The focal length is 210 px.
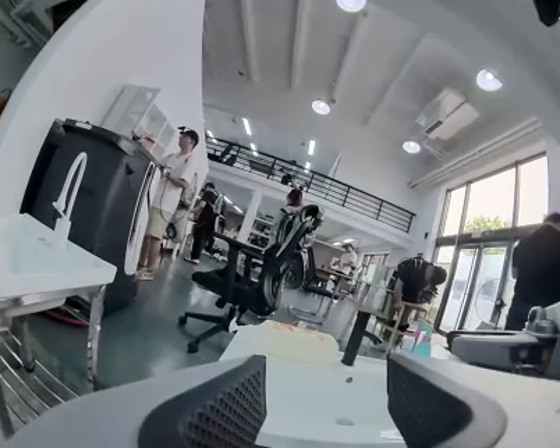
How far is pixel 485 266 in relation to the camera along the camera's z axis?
3166 millimetres

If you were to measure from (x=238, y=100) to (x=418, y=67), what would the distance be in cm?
543.3

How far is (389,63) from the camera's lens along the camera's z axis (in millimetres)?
4324

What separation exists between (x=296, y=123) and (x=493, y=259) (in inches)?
273.93

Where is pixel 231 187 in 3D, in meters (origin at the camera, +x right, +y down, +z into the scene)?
(-1.531, -1.175, 6.843)

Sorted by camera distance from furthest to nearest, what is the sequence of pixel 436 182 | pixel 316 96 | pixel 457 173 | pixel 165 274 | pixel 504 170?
pixel 316 96
pixel 436 182
pixel 457 173
pixel 504 170
pixel 165 274

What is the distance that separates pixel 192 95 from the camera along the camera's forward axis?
3234mm

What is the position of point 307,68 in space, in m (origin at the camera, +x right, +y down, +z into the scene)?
(0.604, -4.759, 5.784)

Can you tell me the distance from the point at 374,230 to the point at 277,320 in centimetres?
502.5

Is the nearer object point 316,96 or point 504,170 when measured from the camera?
point 504,170

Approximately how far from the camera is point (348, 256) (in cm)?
512.8

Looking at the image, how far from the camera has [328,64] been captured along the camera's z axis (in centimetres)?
533.1

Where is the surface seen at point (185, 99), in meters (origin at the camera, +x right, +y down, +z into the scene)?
(-1.517, -1.941, 3.105)

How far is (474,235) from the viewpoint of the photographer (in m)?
3.733

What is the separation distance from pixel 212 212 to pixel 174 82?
7.669 ft

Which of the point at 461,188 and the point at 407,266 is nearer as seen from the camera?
the point at 407,266

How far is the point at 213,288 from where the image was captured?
1306 mm

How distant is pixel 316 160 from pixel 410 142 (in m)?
3.164

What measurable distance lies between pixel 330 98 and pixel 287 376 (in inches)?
292.29

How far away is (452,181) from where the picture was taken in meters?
5.010

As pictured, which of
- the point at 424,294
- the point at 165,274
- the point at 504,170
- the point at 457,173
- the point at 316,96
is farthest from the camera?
the point at 316,96

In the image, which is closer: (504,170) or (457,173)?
(504,170)

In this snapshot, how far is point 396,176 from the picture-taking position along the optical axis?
655.6 centimetres
